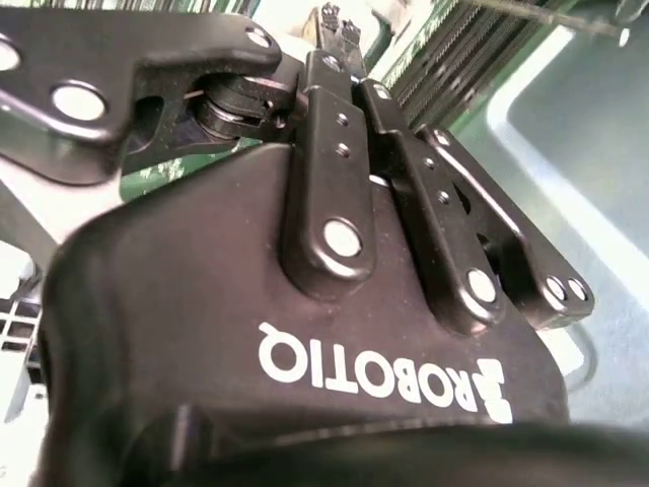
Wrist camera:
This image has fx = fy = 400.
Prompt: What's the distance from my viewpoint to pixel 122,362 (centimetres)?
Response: 5.3 cm

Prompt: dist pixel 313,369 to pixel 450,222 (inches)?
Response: 1.9 in

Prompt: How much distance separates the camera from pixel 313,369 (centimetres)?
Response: 6.3 cm

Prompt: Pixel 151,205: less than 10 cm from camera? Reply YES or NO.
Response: YES

